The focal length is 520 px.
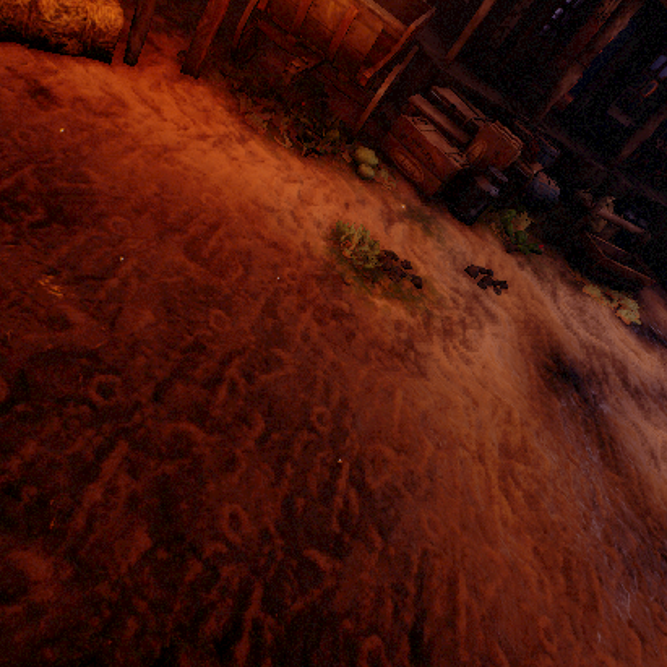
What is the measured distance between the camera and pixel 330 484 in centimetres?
323

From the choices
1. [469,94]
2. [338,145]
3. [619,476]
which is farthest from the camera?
[469,94]

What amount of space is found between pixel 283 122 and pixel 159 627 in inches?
212

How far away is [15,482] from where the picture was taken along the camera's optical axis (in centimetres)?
230

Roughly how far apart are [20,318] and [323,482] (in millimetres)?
1973

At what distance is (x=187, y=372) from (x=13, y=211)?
4.97ft

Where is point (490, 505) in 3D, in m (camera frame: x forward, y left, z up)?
(3.90, -1.17, -1.27)

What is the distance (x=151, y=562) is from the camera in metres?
2.40

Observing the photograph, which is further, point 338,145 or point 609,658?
point 338,145

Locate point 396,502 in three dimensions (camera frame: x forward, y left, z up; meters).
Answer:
(3.43, -0.41, -1.10)

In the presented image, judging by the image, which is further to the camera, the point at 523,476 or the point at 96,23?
the point at 96,23

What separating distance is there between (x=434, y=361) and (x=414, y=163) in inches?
139

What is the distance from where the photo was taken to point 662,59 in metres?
17.8

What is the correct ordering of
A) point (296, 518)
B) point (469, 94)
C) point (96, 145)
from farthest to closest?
point (469, 94) → point (96, 145) → point (296, 518)

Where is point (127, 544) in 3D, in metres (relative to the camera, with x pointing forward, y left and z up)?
(2.38, 0.95, -0.97)

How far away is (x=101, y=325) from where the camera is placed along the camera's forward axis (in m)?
3.06

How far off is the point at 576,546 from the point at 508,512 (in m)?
0.72

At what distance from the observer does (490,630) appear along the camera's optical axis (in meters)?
3.19

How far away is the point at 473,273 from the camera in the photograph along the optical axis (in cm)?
634

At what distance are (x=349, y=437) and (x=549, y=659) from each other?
1809mm

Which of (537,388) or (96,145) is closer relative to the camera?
(96,145)

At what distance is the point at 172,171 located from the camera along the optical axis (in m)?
4.44

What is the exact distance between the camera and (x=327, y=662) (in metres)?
2.54
